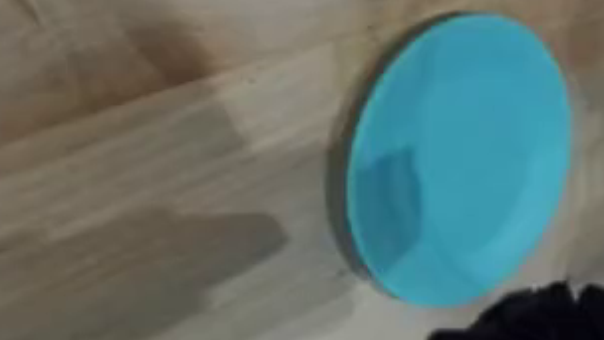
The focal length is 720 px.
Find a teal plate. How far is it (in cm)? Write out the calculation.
Location: (457, 160)
Edges: (376, 286), (529, 30)
Apparent size = √((529 - 376)² + (286 - 30)²) = 298 px
Physical size ≈ 11.5 cm
Distance from the camera = focal length · physical size / apparent size = 720 · 11.5 / 298 = 27.8 cm
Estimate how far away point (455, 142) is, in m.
0.281
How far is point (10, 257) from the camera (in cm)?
19.7
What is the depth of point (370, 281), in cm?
28.0
